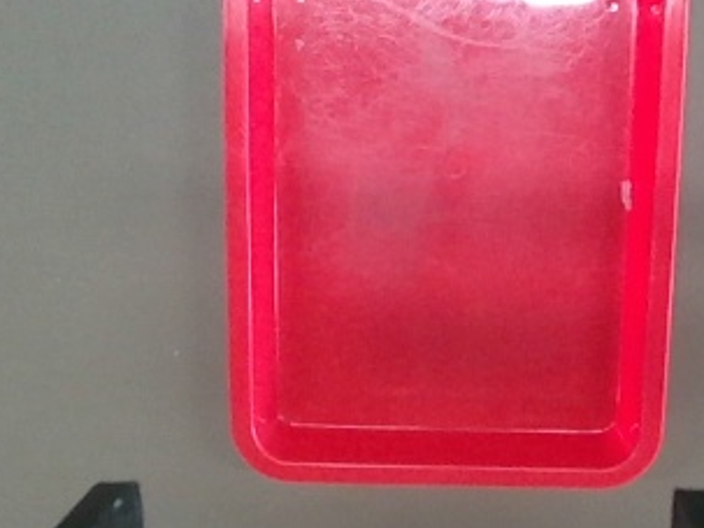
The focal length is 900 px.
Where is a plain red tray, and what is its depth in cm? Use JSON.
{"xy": [456, 101], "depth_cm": 55.0}
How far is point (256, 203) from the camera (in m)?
0.541
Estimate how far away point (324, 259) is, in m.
0.564
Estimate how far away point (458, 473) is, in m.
0.555
